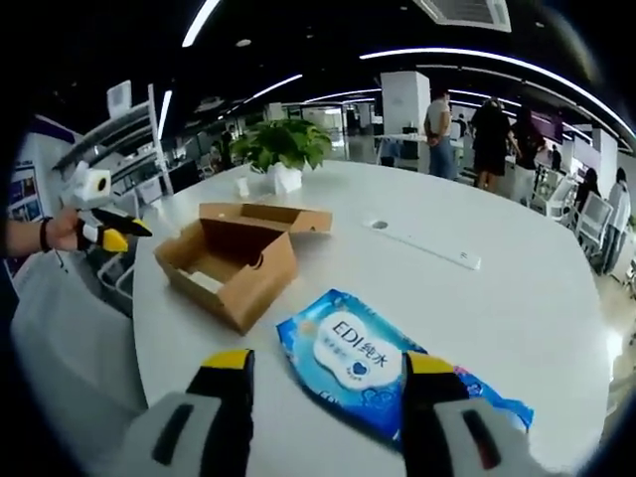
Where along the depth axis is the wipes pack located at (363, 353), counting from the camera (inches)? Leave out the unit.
8.2

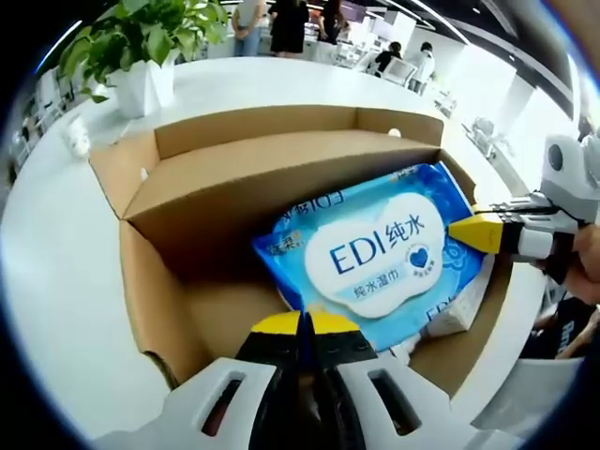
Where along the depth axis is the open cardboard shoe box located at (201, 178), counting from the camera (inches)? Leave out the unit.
3.8

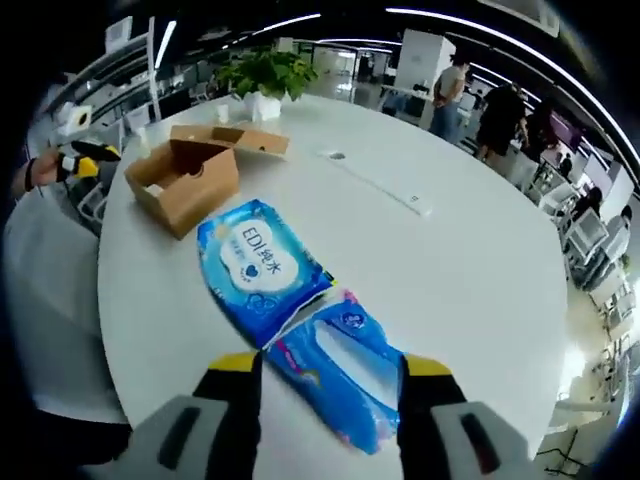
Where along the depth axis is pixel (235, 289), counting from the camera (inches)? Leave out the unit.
8.2

